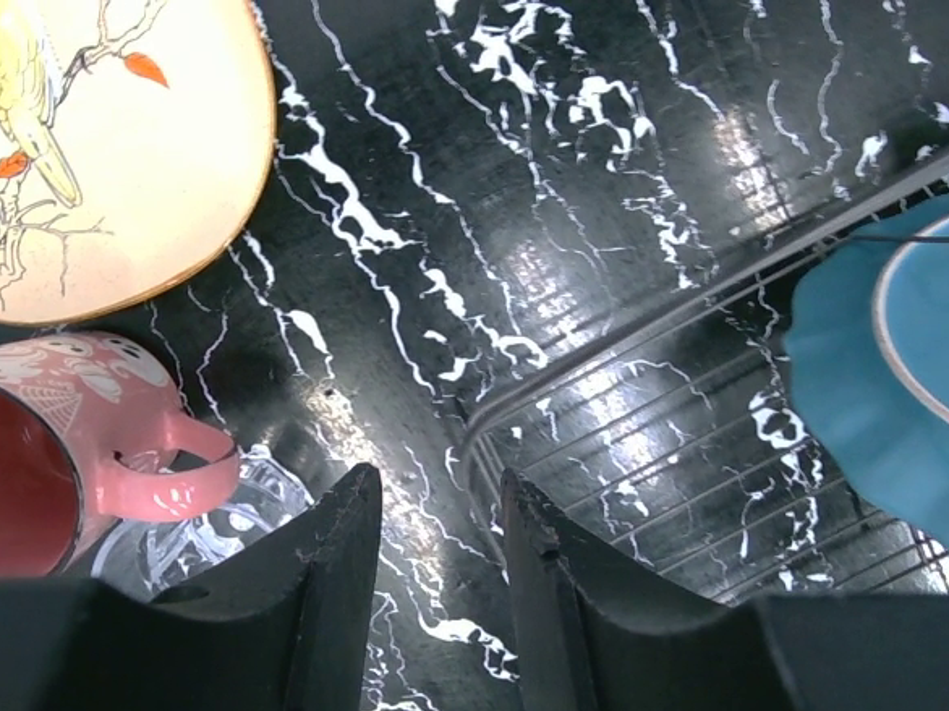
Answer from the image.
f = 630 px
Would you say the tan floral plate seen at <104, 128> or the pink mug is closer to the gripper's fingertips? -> pink mug
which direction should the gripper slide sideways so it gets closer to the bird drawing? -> left
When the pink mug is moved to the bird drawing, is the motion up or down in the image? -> up
